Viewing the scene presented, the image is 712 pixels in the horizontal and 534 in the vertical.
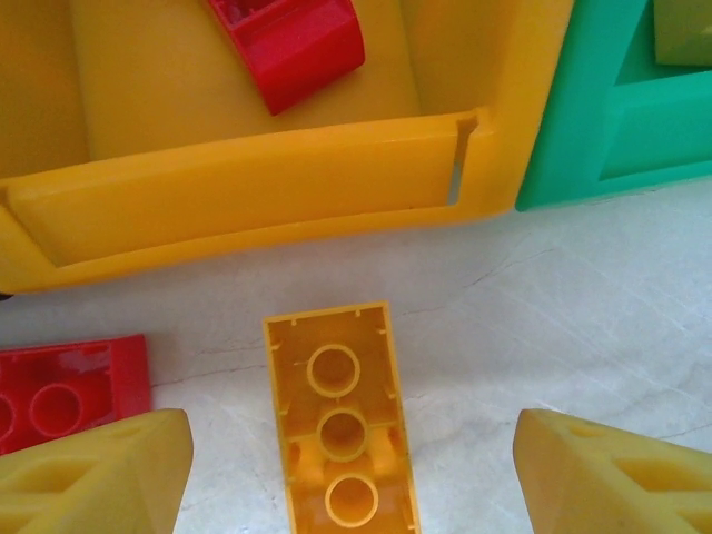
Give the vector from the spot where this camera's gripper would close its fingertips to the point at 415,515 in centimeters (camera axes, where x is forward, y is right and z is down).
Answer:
(1.4, 1.5, 2.6)

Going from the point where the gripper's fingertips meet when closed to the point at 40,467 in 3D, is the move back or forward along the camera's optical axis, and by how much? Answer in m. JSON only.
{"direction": "back", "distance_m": 0.024}

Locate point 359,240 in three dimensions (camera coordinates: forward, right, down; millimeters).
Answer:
(134, 3, -8)

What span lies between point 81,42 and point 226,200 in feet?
0.272

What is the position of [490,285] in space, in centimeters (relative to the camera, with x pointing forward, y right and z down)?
(13.5, 4.3, 0.5)

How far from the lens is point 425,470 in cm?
13.1

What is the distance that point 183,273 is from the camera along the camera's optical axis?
0.131m

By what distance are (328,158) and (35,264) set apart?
2.62 inches

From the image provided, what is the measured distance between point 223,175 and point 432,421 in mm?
93

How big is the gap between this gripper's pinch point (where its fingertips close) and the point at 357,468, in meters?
0.023

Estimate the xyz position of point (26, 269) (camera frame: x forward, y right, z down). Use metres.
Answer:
(0.093, -0.070, 0.000)

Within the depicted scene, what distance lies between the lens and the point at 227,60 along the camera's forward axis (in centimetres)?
13.1

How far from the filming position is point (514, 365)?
0.439 feet

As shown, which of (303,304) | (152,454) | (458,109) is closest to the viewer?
(152,454)

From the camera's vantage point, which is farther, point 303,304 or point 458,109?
point 303,304

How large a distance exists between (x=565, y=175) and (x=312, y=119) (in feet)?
0.239

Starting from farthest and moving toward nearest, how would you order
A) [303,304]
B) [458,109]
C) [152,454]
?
[303,304] > [458,109] > [152,454]

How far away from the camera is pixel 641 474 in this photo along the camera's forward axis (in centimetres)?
7.0

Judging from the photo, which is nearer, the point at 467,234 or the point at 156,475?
the point at 156,475

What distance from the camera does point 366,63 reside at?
0.437ft

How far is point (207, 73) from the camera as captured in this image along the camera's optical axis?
131 millimetres

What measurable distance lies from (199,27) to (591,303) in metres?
0.147

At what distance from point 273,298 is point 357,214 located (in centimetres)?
4.5

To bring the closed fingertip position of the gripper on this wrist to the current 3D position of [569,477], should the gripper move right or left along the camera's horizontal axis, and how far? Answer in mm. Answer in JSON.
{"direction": "right", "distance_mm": 36}

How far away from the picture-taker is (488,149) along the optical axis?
0.090 m

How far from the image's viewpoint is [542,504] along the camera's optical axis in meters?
0.082

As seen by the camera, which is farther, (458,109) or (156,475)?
(458,109)
